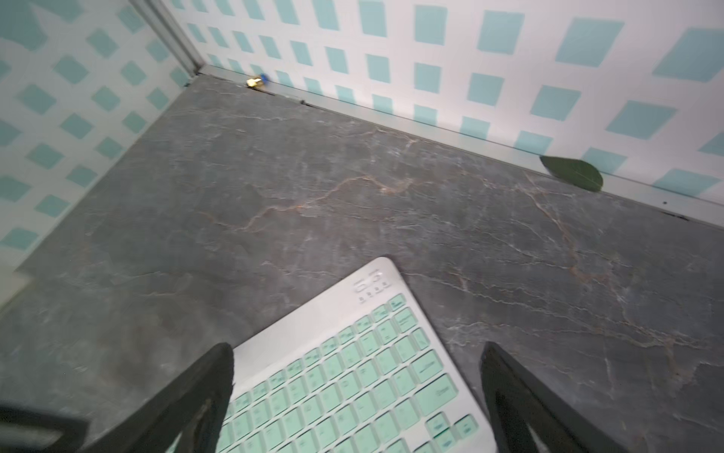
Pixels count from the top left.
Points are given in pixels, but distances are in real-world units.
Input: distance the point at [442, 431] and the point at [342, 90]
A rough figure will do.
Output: Close to 385 millimeters.
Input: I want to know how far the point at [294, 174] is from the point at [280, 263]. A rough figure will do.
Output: Straight line: 108 millimeters.
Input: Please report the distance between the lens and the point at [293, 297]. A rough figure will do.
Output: The point at [293, 297] sits about 252 millimeters away.
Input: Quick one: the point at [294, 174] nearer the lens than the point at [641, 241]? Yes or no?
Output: no
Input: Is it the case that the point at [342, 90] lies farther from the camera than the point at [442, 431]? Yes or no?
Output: yes
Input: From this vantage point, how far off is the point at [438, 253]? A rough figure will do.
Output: It's 240 millimeters away.
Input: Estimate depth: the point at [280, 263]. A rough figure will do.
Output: Depth: 270 millimeters.
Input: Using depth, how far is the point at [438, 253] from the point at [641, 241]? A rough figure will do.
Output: About 163 millimeters, straight-line.
